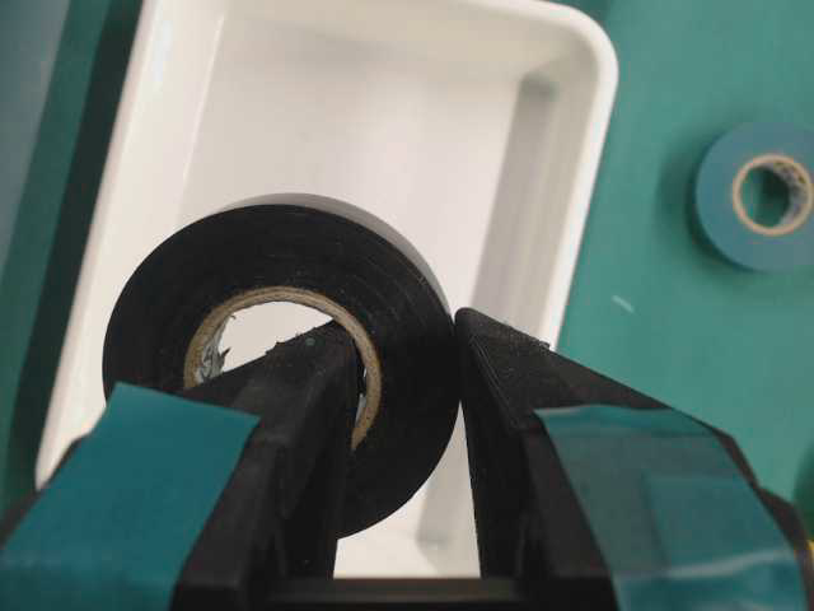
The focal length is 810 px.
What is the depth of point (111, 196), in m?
0.38
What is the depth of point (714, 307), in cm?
39.7
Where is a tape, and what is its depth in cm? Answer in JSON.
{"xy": [779, 149], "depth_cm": 37.8}
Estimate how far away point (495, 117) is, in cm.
40.6
